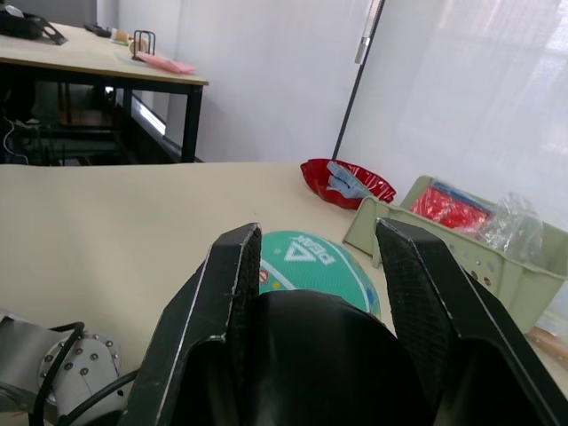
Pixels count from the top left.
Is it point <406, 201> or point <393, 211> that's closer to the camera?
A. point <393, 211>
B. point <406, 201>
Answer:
A. point <393, 211>
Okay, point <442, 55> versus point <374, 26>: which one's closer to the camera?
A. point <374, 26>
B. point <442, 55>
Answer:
B. point <442, 55>
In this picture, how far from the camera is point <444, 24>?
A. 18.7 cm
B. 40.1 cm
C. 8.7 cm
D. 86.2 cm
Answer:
D. 86.2 cm
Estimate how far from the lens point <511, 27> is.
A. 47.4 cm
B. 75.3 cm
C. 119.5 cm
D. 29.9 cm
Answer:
B. 75.3 cm
